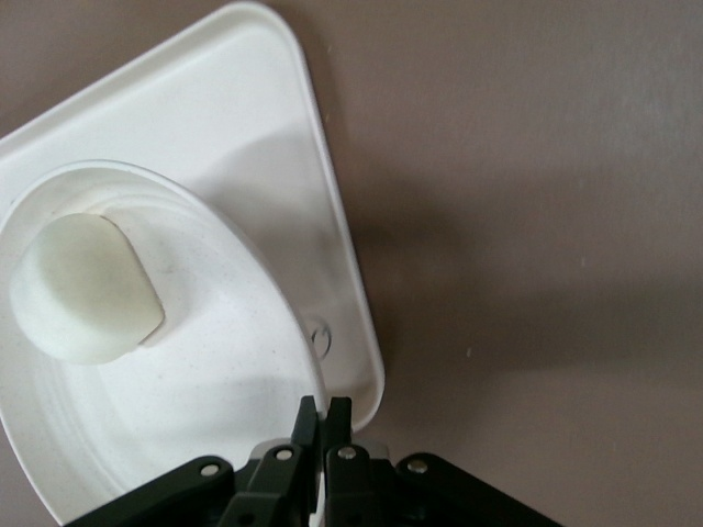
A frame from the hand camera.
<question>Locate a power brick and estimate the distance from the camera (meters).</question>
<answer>There isn't a power brick in this view.</answer>
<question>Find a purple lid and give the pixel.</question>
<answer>I'd need a view that shows the purple lid, and this one doesn't.</answer>
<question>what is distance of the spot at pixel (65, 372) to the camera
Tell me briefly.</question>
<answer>0.215 m.</answer>
